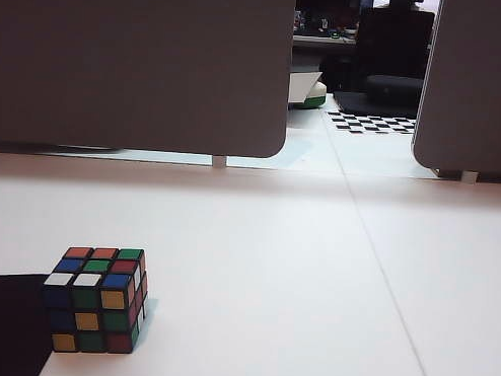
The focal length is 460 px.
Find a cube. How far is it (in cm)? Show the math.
Position in the image: (93, 292)
Edges: (94, 248), (94, 352)
Size in the image = 352 - 248 = 104 px
True size ≈ 7.8 cm
Depth = focal length * true size / size in the image = 460 * 7.8 / 104 = 34.5 cm
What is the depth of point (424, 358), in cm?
36.4
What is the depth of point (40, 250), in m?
0.467
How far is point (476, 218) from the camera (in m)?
0.625
